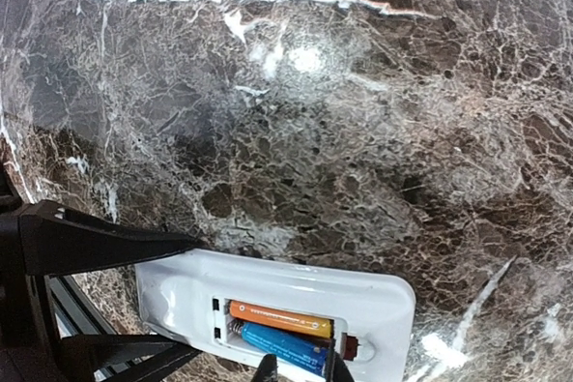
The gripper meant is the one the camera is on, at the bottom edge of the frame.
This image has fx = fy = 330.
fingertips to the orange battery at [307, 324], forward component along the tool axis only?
approx. 0.023 metres
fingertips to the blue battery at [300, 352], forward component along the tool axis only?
approx. 0.017 metres
